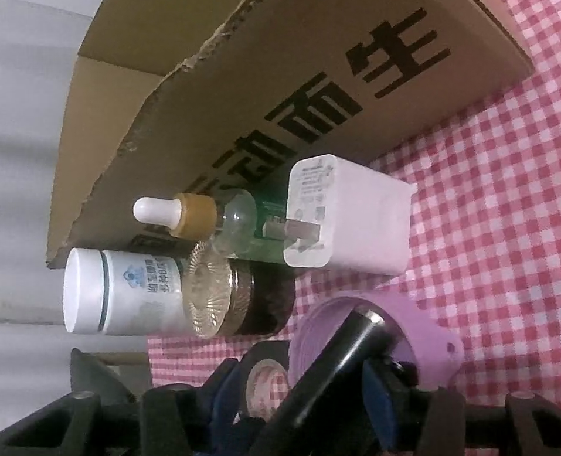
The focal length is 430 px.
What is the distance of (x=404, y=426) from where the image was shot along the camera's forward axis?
0.088m

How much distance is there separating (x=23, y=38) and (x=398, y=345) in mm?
1499

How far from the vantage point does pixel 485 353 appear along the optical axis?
0.151 metres

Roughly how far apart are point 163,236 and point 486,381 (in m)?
0.197

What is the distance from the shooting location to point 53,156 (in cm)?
119.6

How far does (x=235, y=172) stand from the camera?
0.203 m

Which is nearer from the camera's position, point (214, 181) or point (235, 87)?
point (235, 87)

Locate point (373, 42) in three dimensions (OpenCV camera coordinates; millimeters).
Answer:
(29, -60, 129)

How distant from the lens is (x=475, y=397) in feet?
0.494

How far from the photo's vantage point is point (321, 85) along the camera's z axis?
0.489ft

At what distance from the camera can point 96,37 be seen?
357 mm

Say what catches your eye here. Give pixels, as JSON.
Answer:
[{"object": "purple cup", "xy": [418, 339]}]

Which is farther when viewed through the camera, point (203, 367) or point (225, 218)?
point (203, 367)

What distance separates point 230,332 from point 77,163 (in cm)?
21.2

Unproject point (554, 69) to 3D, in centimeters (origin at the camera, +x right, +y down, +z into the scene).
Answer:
(10.7, -6.5, 14.0)

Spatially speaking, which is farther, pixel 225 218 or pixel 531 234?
pixel 225 218

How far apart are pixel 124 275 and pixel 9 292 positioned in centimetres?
102.5

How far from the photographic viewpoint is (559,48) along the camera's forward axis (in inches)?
5.46
